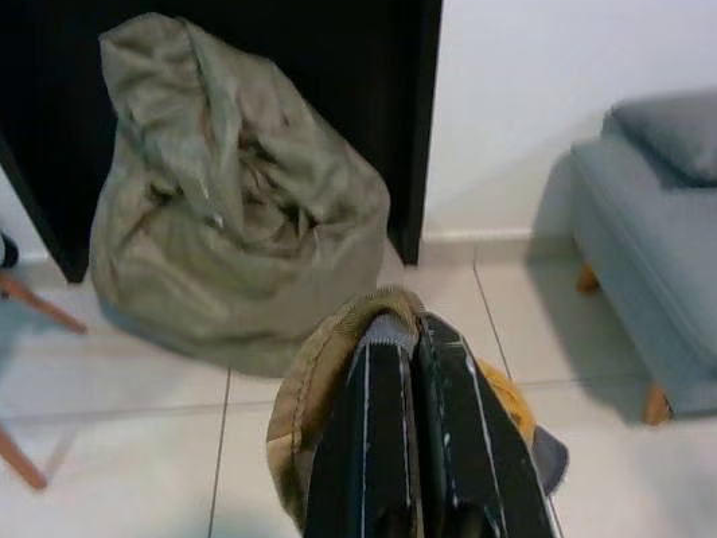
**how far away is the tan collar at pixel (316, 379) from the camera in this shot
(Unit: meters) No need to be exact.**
0.10 m.

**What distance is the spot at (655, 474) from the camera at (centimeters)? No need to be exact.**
90 cm.

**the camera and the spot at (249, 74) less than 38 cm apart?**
No.

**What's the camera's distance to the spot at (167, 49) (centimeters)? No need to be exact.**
90 cm.

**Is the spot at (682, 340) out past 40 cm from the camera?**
Yes.

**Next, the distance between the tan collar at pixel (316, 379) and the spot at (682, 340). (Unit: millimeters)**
846 mm.

